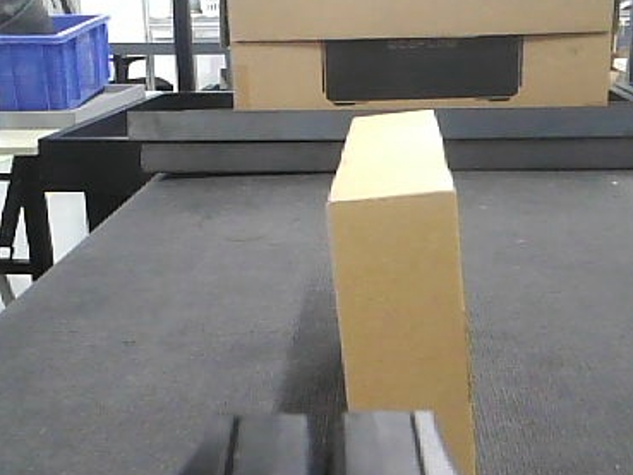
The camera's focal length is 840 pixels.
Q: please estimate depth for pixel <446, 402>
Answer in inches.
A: approximately 14.3 in
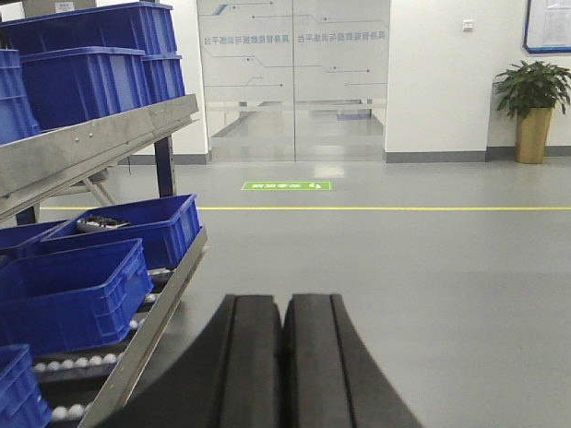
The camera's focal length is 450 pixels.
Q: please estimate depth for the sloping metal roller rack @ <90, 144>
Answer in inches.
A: approximately 34.9 in
